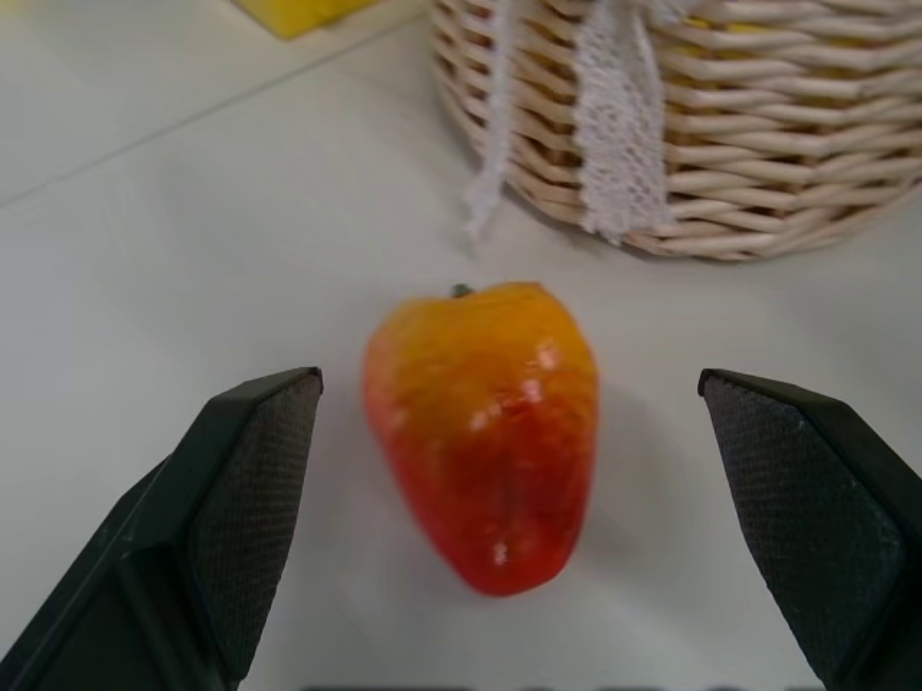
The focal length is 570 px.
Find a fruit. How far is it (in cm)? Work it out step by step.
Pixel: (481, 380)
Edge pixels: (439, 298), (563, 565)
Span in the image = sqrt((563 - 439)**2 + (565 - 298)**2) = 294 px
Physical span ~ 6.5 cm
Depth = focal length * physical span / span in the image = 570 * 6.5 / 294 = 12.6 cm
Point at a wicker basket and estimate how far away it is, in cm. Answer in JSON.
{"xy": [795, 94], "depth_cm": 13.8}
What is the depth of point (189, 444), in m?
0.07
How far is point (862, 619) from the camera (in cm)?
6.2
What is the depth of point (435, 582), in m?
0.13
